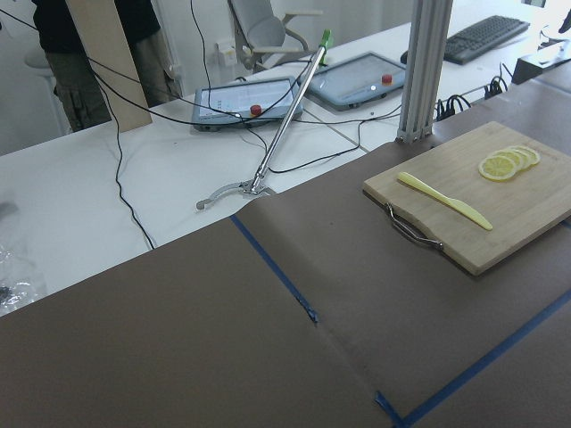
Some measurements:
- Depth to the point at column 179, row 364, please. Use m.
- 0.493 m.
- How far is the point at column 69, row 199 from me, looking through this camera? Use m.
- 0.925 m.
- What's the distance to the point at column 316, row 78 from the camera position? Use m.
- 1.233 m.
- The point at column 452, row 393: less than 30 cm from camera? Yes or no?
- No.
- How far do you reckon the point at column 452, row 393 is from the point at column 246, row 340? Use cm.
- 24.0 cm.
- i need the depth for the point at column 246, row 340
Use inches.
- 20.1 in.
